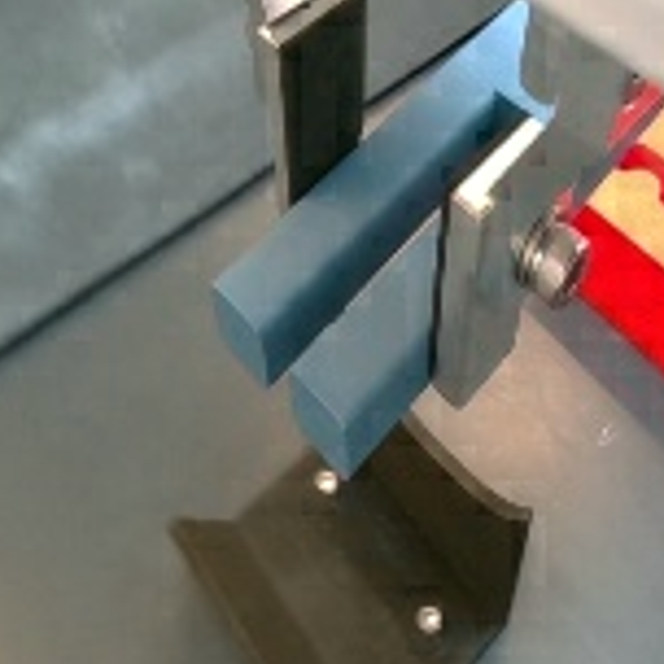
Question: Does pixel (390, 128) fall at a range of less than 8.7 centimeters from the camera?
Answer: No

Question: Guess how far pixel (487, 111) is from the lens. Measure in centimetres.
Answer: ~17.1 centimeters

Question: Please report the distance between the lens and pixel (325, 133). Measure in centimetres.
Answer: ~15.8 centimeters

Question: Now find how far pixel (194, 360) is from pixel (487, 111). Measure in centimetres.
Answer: ~27.4 centimeters

